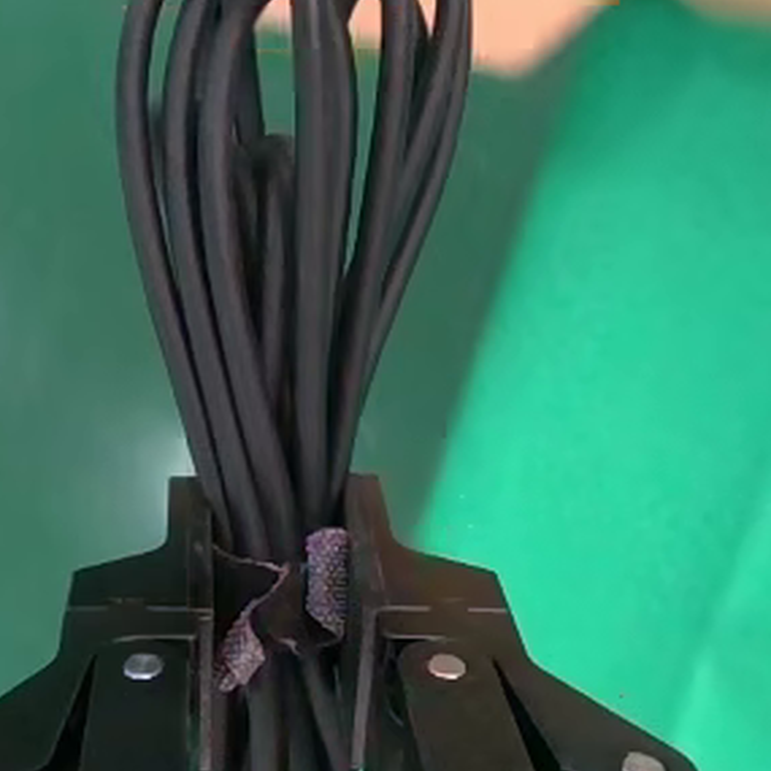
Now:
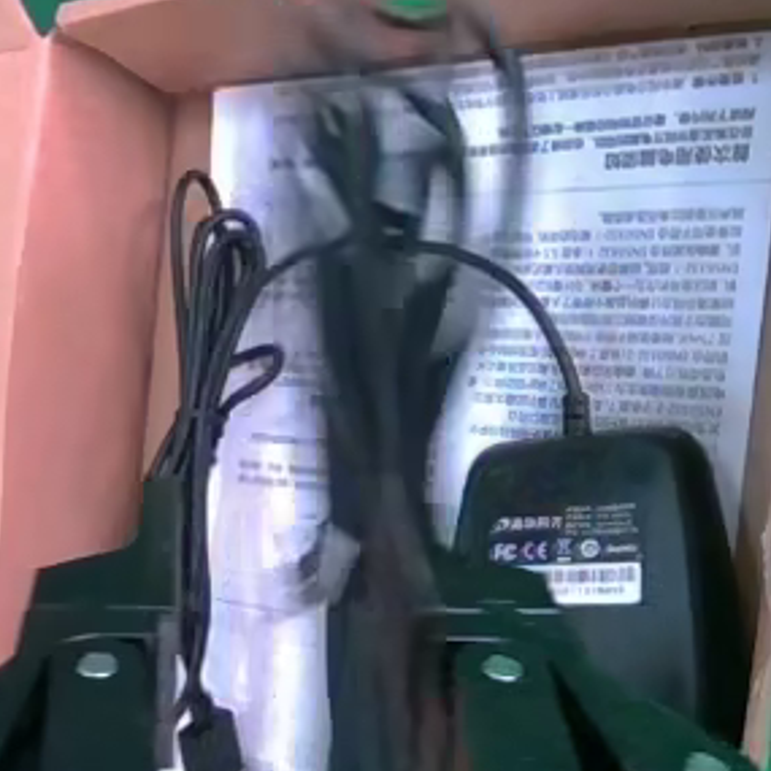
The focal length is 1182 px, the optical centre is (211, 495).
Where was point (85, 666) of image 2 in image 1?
on the gripper
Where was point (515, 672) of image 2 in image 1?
on the gripper
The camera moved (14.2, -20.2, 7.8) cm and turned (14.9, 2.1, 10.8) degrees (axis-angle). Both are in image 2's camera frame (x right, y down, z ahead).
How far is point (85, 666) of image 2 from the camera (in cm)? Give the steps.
In image 1: it moves with the camera, so can't triangulate
Depth by eye ≈ 12.1 cm
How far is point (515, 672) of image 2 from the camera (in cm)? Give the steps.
In image 1: it moves with the camera, so can't triangulate
Depth by eye ≈ 12.1 cm
